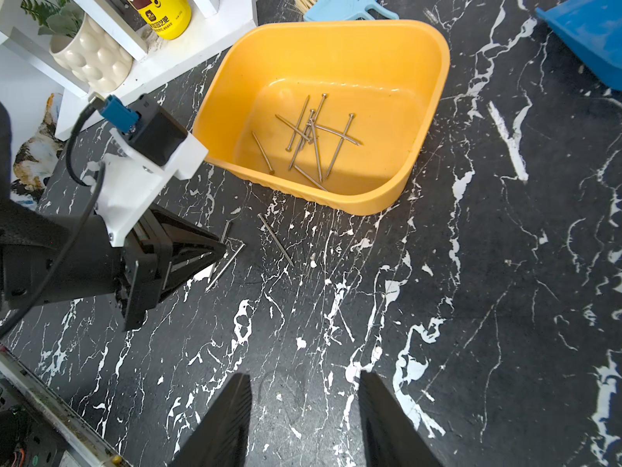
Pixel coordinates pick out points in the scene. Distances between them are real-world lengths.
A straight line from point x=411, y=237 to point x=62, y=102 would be 74.7 cm long.
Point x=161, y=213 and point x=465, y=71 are 32.6 cm apart.
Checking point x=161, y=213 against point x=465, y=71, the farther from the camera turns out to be point x=465, y=71.
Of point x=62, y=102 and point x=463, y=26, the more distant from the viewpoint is point x=62, y=102.
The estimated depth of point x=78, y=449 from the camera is 31.7 cm.
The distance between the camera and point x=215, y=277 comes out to 31.4 cm.
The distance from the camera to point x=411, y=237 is 24.8 cm.
